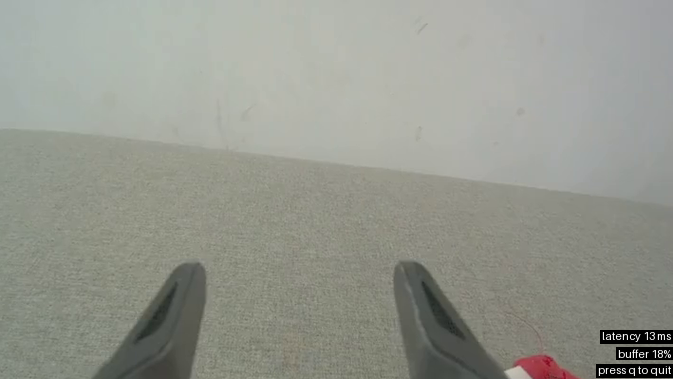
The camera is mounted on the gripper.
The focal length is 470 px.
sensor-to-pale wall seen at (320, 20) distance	589 millimetres
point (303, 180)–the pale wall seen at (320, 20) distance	257 millimetres
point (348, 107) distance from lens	640 millimetres
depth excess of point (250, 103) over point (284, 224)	294 millimetres
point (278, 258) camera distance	300 millimetres
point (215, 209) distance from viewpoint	352 millimetres
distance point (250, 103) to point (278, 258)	379 millimetres
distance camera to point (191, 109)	637 millimetres
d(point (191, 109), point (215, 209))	328 millimetres
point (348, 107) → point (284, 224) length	332 millimetres
